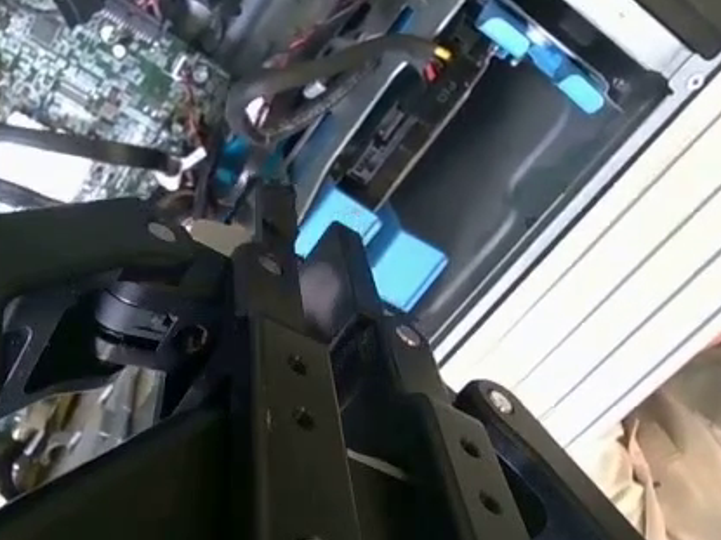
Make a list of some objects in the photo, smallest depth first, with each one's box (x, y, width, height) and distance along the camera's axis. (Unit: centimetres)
1. black cable: [226, 35, 214, 109], 18.6 cm
2. black cable: [191, 142, 33, 77], 28.7 cm

